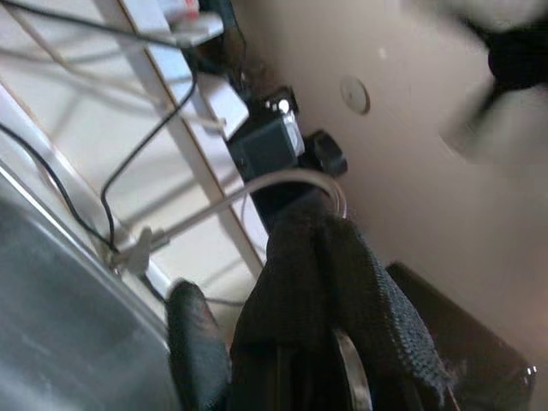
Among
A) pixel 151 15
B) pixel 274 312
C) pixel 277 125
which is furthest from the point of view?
pixel 277 125

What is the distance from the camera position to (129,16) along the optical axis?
0.410 metres

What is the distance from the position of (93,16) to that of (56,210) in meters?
0.240

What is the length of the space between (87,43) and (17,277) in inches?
11.47

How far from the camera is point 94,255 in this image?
465 mm

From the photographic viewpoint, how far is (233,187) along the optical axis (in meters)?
0.583

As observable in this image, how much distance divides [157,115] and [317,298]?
0.491 meters

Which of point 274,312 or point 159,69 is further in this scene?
point 159,69

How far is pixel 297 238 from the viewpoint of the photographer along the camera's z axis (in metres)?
0.079

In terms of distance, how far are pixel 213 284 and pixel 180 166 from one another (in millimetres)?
282

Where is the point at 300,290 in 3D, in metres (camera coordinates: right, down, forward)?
(0.005, 0.016, 0.065)

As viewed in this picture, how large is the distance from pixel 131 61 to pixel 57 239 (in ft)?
0.793

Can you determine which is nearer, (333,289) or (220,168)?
(333,289)

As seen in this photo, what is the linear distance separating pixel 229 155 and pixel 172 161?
0.090 meters

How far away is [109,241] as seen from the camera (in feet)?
1.606

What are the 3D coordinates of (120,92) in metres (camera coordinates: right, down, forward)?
(-0.205, -0.151, 0.460)

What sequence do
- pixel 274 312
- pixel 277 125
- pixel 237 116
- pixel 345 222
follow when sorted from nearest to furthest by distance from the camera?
pixel 274 312, pixel 345 222, pixel 237 116, pixel 277 125

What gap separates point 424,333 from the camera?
0.199ft

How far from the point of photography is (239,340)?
65 millimetres

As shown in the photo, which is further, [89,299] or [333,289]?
[89,299]

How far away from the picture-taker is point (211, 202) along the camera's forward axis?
608mm

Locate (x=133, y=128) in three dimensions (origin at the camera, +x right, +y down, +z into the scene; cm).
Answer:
(-20.0, -10.9, 49.0)

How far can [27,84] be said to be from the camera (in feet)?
1.342
